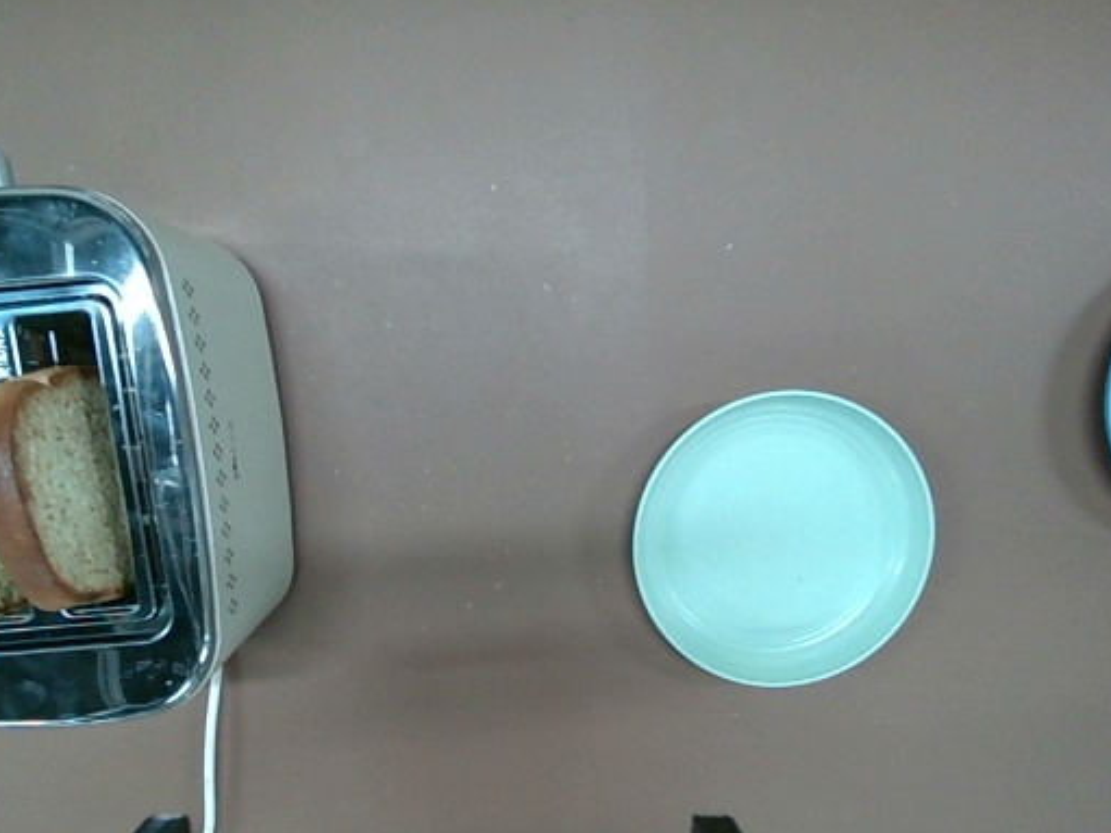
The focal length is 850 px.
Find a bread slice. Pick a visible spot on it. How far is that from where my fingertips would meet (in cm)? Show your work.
Where the fingertips would meet: at (445, 832), depth ≈ 16.4 cm
Bread slice: at (48, 492), depth ≈ 35.3 cm
Ahead = object depth − fingertip depth = 35.3 − 16.4 = 18.9 cm
Right of the fingertips ≈ -17.9 cm
Down from the fingertips ≈ -7.1 cm
Distance = √(ahead² + right² + down²) = √(18.9² + (-17.9)² + (-7.1)²) = 27.0 cm
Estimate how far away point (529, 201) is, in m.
0.536
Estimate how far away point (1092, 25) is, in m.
0.519
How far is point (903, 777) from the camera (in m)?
0.605
